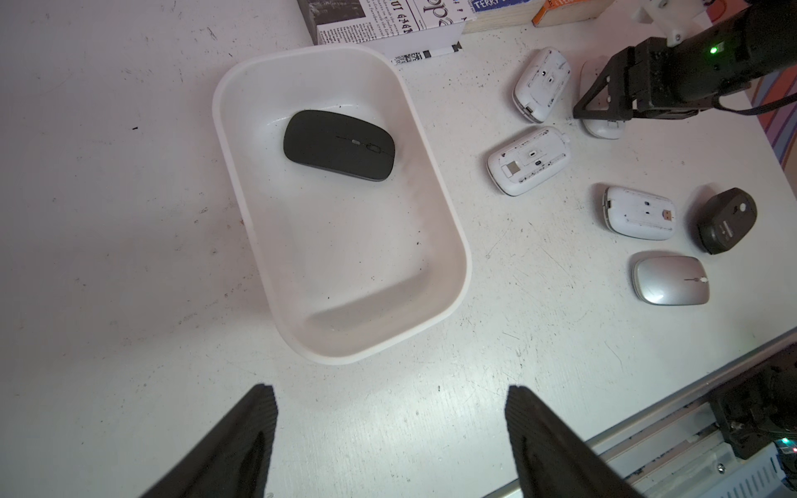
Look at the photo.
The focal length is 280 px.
> Splitting the image down the middle, would the right piece hold more or less of the white mouse at pixel (602, 128) than the left piece?
more
> In photo terms, if a rope tied to the white mouse at pixel (602, 128) is pulled leftwards, does the white mouse at pixel (602, 128) move toward the centre or away from the centre?
toward the centre
